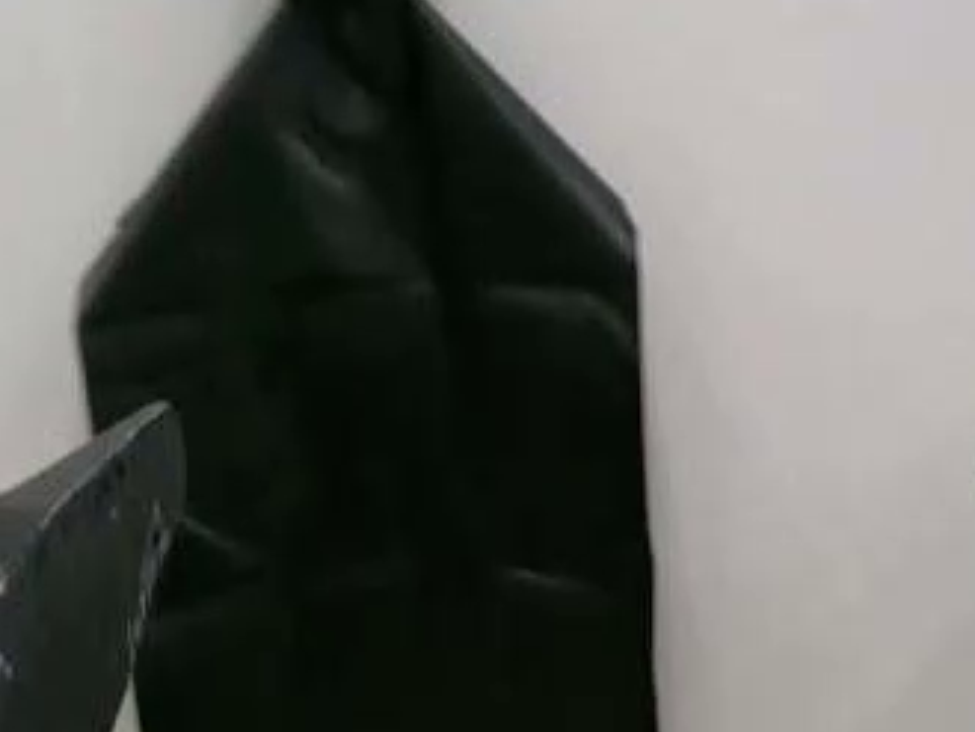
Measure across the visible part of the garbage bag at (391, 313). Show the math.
Actual size ≈ 28.5 cm
Endpoints: (80, 329), (636, 301)
Size in the image = √((636 - 80)² + (329 - 301)²) = 557 px
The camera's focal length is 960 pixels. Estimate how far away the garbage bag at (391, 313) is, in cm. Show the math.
Depth = focal length · actual size / size in the image = 960 · 28.5 / 557 = 49.1 cm
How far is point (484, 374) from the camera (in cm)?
50.0
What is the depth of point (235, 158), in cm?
49.5
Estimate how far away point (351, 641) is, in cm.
55.2
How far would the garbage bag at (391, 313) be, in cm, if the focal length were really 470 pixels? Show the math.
Depth = focal length · actual size / size in the image = 470 · 28.5 / 557 = 24.0 cm
